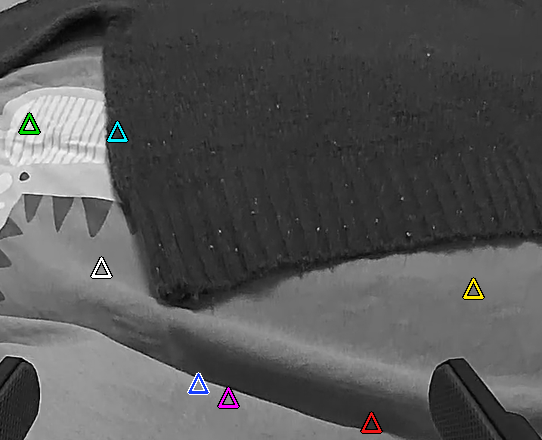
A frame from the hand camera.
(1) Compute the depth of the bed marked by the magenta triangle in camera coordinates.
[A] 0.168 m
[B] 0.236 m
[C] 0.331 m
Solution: B
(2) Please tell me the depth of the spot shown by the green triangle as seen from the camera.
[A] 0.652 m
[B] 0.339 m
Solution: B
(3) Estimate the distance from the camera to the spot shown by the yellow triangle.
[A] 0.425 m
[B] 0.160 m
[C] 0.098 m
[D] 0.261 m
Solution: D
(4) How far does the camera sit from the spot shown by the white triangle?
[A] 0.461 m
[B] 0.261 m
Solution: B
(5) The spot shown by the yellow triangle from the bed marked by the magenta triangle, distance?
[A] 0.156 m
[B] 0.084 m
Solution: A
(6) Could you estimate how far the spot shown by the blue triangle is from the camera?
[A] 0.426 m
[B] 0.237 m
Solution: B
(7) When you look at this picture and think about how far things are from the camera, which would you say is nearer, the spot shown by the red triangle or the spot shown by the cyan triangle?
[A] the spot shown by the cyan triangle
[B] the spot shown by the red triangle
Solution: B
